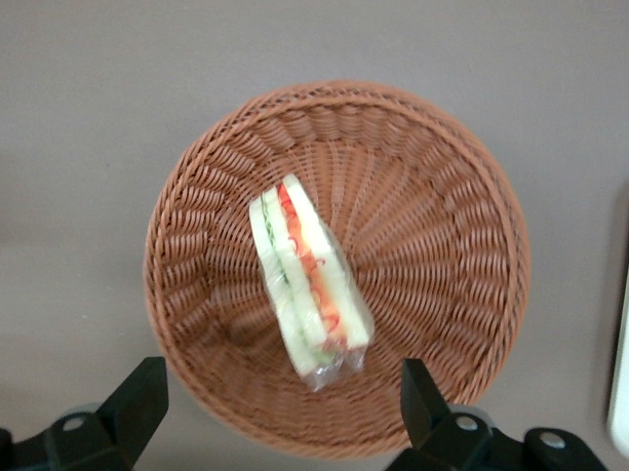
Measured from the camera, is the spot at (615,387) farther than the spot at (322,317)?
A. Yes
B. No
A
what is distance of the spot at (356,85) to the camera
A. 28 centimeters
B. 48 centimeters
C. 16 centimeters
D. 82 centimeters
A
Can you estimate how far the spot at (178,261) is from the spot at (356,85)?
A. 19 centimeters
B. 37 centimeters
A
i need the depth for the spot at (178,261)
A. 32 centimeters
B. 12 centimeters
C. 52 centimeters
D. 19 centimeters
A
What's the depth to the spot at (321,42)?
A. 58 centimeters
B. 33 centimeters
C. 101 centimeters
B
Estimate the distance from the camera to the spot at (626,155).
A. 50 centimeters
B. 72 centimeters
C. 105 centimeters
D. 34 centimeters
D
